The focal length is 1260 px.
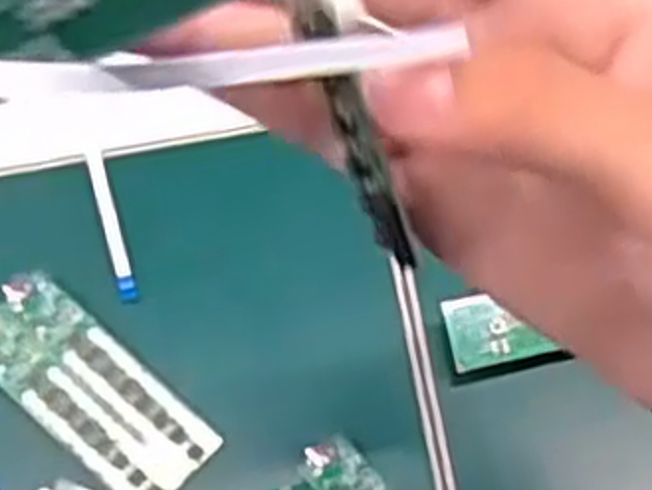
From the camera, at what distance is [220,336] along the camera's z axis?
0.41 m

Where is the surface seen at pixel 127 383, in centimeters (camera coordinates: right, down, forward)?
(-6.3, 4.4, 40.3)

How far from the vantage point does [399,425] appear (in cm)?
39.6

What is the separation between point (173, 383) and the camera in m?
0.40

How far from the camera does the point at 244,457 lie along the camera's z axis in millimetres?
393

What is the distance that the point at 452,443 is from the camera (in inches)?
15.53

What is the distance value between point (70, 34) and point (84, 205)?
271 mm

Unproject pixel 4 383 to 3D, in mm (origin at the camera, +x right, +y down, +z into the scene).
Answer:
(-101, 44, 402)

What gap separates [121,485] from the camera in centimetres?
39.0

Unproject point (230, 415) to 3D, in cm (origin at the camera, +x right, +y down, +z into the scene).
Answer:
(-3.0, 5.4, 39.8)

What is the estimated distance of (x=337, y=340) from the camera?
40.5 centimetres

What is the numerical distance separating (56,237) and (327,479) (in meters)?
0.12

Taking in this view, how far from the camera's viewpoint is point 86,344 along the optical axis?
1.337 feet

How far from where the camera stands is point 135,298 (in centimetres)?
41.4

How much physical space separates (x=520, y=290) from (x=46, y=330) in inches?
8.28

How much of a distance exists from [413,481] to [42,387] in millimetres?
121

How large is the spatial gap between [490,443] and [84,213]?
0.15 meters

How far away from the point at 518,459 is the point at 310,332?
0.08 metres
